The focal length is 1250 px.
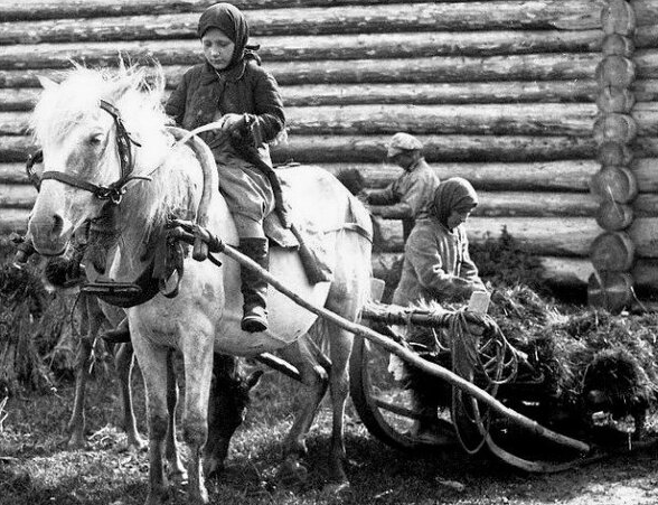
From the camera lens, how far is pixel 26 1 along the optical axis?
47.5ft

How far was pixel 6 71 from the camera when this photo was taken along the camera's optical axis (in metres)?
14.6

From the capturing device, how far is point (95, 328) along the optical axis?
969cm

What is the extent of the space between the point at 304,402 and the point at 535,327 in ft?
5.49

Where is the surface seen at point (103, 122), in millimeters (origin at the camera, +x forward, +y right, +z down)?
(6331, -1154, -665)

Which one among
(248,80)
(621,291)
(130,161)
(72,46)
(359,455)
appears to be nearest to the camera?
(130,161)

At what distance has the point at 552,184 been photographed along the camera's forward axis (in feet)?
41.0

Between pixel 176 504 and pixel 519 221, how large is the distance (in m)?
6.05

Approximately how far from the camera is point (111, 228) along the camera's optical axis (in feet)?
21.4

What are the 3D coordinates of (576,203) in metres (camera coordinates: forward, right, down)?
(12.38, 2.39, -0.48)

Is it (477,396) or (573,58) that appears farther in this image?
(573,58)

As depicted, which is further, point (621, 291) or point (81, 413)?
point (621, 291)

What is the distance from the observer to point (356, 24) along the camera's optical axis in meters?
13.2

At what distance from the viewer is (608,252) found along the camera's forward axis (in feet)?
39.8

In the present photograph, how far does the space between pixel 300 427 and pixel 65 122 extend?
3.31 meters

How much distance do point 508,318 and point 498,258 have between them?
12.1 feet

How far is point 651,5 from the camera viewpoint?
12371mm

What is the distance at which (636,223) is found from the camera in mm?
12346

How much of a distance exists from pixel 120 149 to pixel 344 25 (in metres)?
7.12

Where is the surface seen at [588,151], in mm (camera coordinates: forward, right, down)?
(12397, 2502, -980)

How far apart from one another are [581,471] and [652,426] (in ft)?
5.45

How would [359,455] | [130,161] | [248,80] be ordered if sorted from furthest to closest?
[359,455], [248,80], [130,161]

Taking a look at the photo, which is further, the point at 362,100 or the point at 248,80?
the point at 362,100
